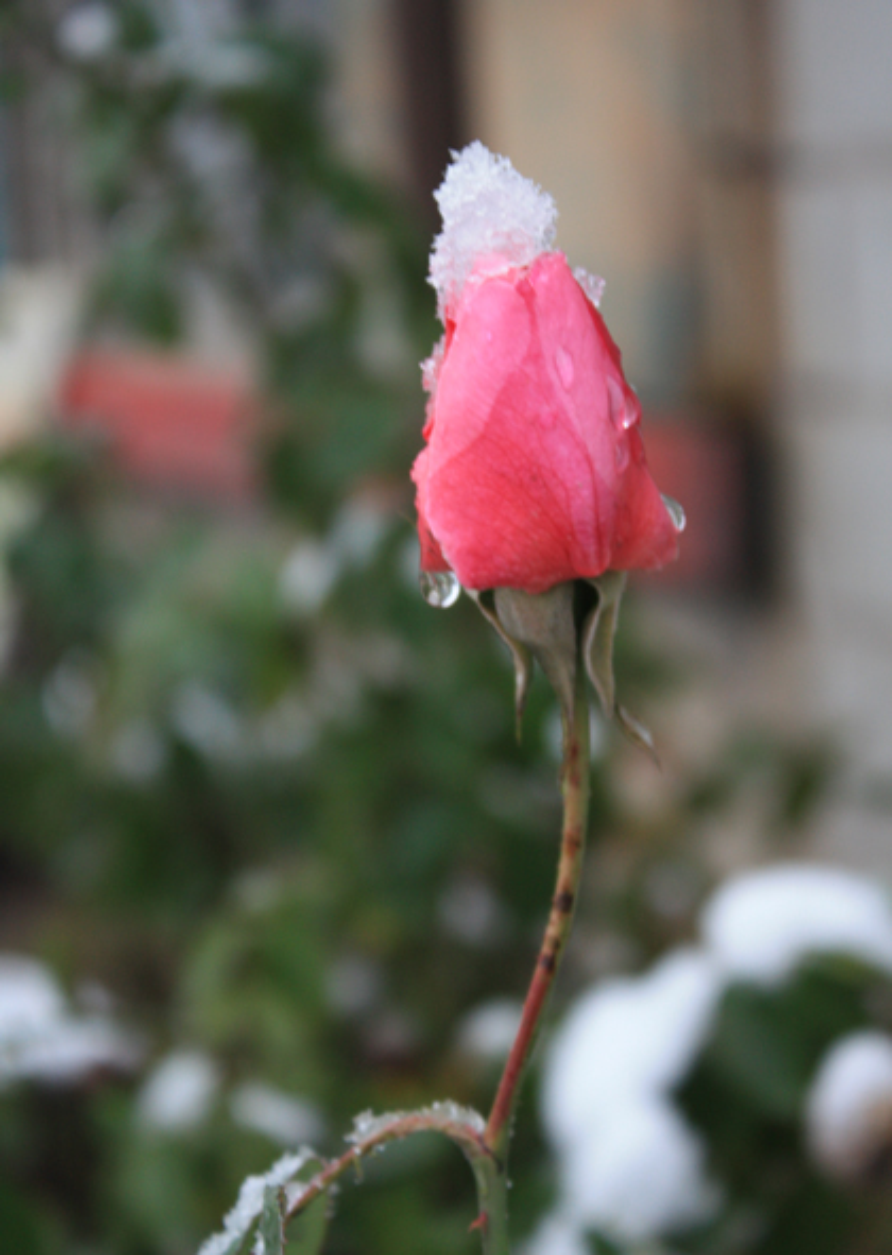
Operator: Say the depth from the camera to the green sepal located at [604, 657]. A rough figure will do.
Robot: 25 centimetres
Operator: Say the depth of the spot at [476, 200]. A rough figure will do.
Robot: 24 centimetres
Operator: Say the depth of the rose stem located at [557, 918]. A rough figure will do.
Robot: 24 centimetres
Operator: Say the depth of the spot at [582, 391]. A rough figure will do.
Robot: 23 centimetres
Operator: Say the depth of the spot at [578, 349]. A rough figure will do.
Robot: 23 centimetres
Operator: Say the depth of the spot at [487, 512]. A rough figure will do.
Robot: 23 centimetres
